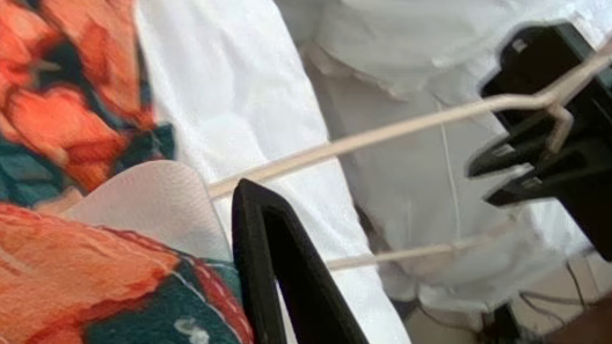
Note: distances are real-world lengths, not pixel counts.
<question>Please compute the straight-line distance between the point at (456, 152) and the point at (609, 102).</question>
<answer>Approx. 71.6cm.</answer>
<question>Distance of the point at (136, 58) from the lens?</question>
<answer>Approx. 49.8cm.</answer>
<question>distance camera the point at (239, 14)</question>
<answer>Approx. 63.7cm.</answer>
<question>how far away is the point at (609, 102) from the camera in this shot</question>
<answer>Approx. 39.6cm.</answer>
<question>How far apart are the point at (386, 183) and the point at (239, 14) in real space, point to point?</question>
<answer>Approx. 59.3cm.</answer>
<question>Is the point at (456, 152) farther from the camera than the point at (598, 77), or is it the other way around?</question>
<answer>The point at (456, 152).</answer>
